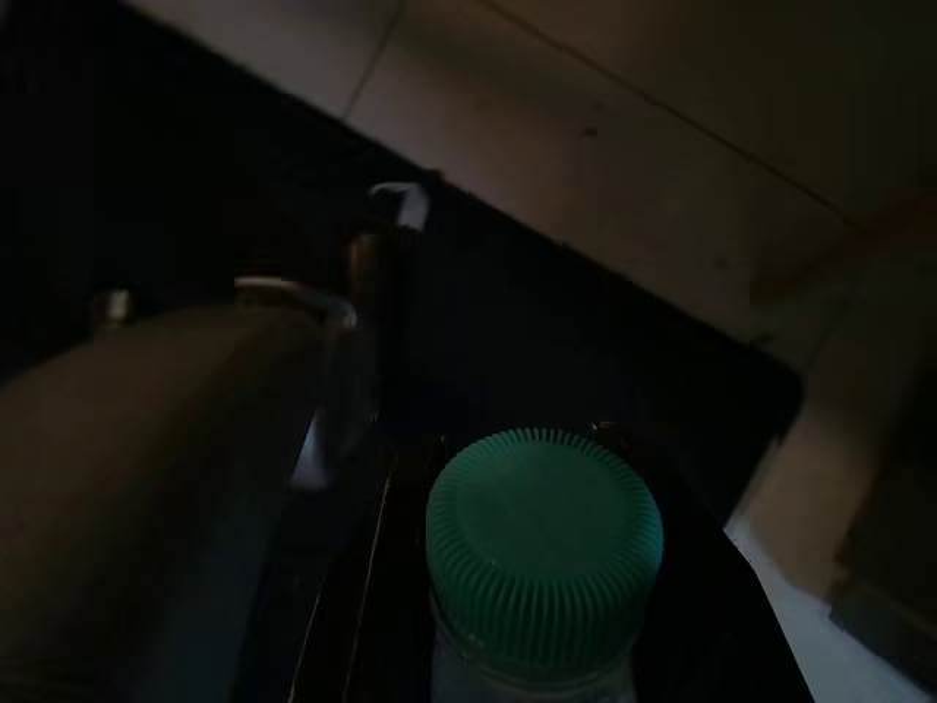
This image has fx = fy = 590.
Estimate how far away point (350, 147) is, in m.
0.607
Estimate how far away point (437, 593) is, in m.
0.066
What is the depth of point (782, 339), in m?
0.629
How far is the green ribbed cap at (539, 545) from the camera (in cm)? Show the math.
Real span ≈ 2.8 cm
Edges: (499, 670), (575, 437)
Span in the image = √((575 − 499)² + (670 − 437)²) = 245 px
Depth = focal length × real span ÷ span in the image = 590 × 2.8 ÷ 245 = 6.7 cm
